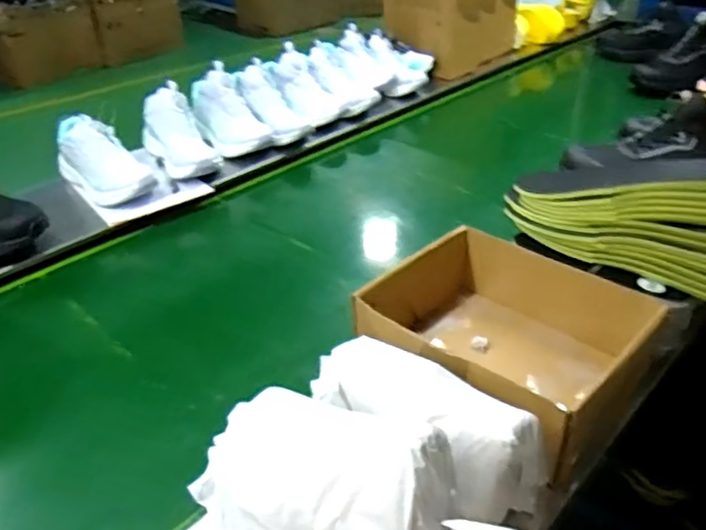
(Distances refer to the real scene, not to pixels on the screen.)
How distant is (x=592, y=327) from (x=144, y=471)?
1.716ft

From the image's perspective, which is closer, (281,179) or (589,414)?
(589,414)

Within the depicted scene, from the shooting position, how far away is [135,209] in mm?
1052

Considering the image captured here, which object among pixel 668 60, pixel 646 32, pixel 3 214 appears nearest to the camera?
pixel 3 214

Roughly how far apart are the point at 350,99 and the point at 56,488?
92.9 centimetres

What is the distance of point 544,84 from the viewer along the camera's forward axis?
1787 mm

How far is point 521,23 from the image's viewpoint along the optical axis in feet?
5.545

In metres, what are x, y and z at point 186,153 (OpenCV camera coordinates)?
(-0.314, -0.211, 1.158)

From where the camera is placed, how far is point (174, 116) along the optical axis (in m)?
1.125

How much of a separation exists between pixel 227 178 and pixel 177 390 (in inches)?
20.97

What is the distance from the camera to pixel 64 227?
1099 mm

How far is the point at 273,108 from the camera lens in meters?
1.248

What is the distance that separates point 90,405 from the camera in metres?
0.725

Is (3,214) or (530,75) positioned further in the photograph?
(530,75)

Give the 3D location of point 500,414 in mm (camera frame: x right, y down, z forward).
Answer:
(116, 117, 480)

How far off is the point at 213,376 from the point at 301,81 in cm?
75.8

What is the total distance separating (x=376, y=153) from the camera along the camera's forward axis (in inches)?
51.99

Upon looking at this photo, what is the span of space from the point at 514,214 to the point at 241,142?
0.588 m

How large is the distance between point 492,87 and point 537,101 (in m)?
0.162

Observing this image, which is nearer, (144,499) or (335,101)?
(144,499)

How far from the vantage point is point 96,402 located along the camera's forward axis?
28.68 inches

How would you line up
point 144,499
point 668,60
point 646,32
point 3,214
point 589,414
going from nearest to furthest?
point 589,414, point 144,499, point 3,214, point 668,60, point 646,32

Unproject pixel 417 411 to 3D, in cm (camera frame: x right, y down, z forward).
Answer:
(5.4, 12.3, 51.7)
